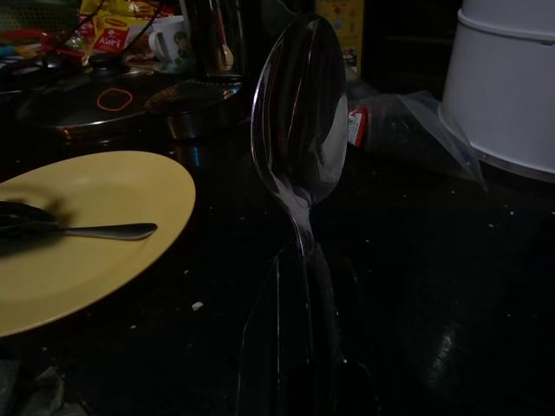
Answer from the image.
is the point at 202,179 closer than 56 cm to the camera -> Yes
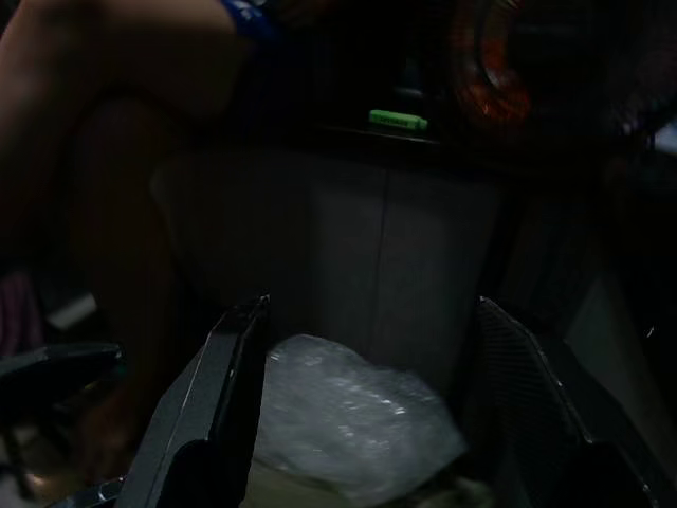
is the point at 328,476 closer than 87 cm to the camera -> Yes
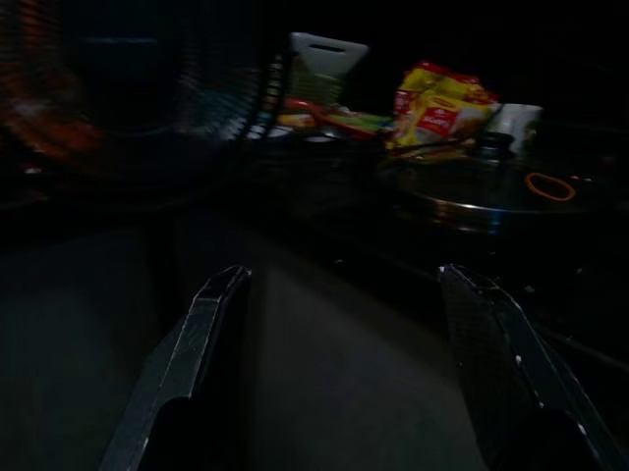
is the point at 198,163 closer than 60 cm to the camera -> Yes
